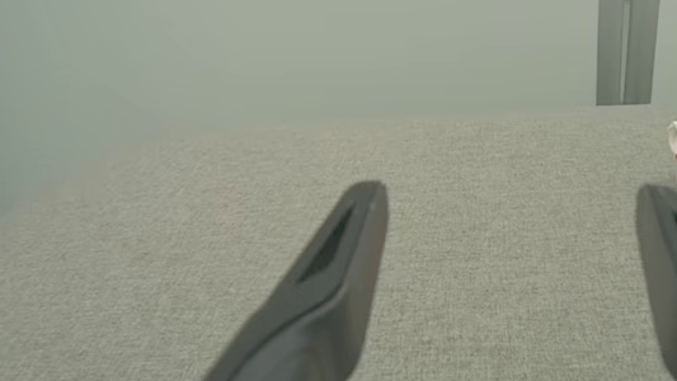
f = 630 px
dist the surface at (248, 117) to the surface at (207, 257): 0.561 m
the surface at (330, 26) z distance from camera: 0.830 m
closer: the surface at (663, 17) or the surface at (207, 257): The surface at (207, 257)
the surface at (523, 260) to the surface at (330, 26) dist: 0.581 m
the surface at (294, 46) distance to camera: 0.857 m
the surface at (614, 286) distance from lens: 0.288 m
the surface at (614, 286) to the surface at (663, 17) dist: 0.581 m
